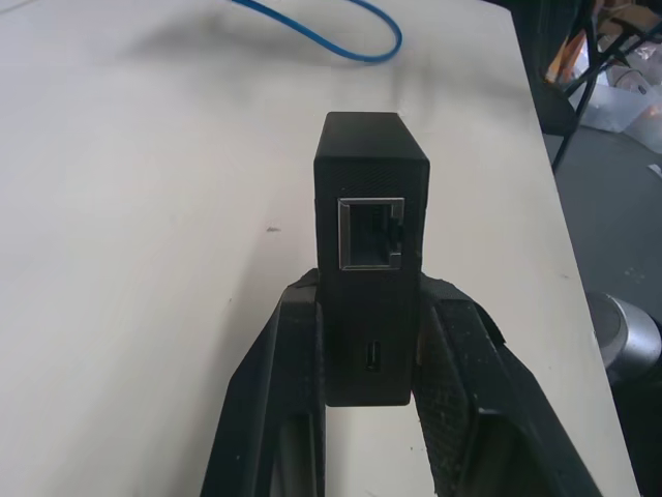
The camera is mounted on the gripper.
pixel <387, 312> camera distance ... 0.081 m
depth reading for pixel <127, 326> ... 0.148 m
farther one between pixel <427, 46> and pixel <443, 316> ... pixel <427, 46>
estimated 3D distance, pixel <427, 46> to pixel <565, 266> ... 0.244 m
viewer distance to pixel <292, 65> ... 0.292 m
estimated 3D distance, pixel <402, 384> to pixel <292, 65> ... 0.265 m
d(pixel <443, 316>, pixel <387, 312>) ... 0.012 m
